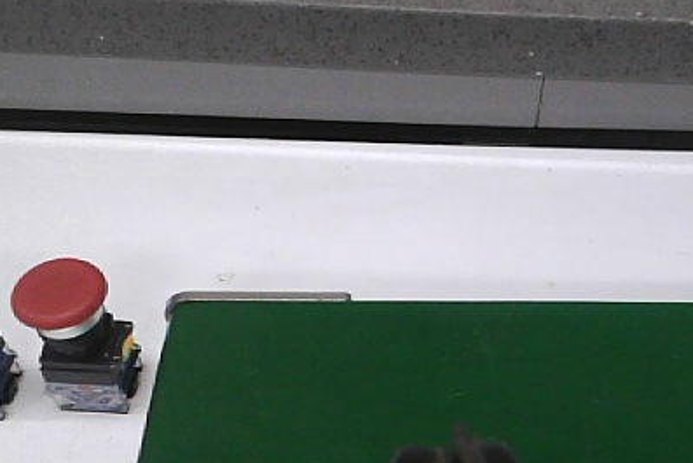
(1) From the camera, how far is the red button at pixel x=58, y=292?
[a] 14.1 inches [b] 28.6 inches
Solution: [a] 14.1 inches
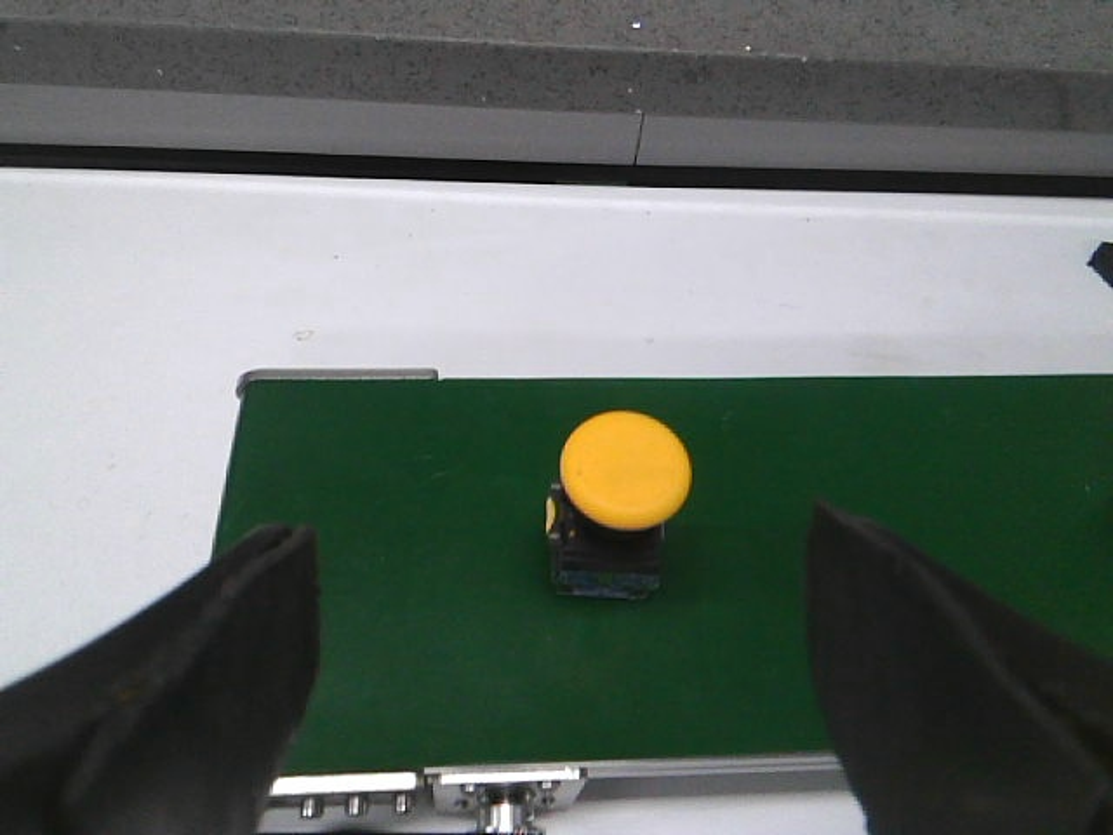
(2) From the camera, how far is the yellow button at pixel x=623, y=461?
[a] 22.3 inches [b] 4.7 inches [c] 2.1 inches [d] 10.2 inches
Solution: [d] 10.2 inches
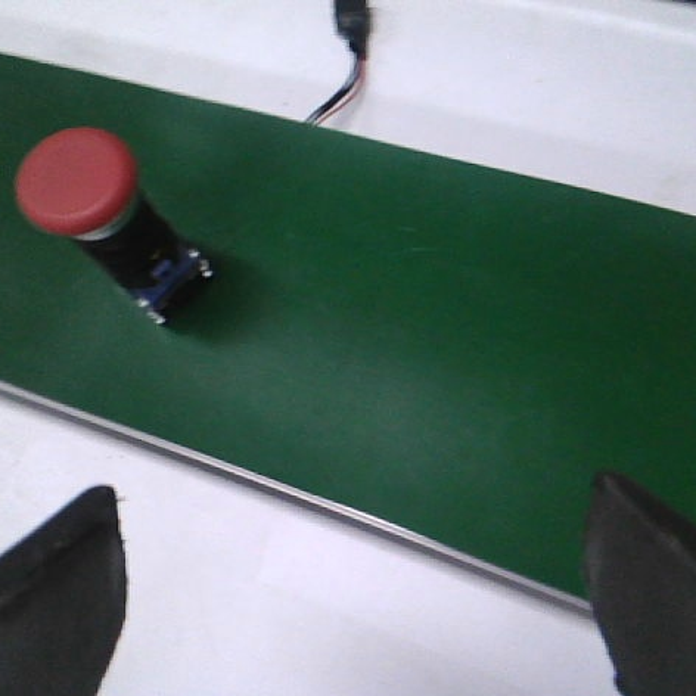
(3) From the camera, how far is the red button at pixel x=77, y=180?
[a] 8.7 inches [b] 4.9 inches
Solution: [a] 8.7 inches
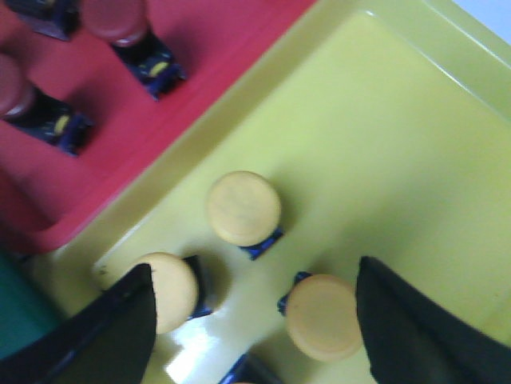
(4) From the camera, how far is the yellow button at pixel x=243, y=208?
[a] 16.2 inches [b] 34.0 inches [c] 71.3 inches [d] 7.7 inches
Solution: [d] 7.7 inches
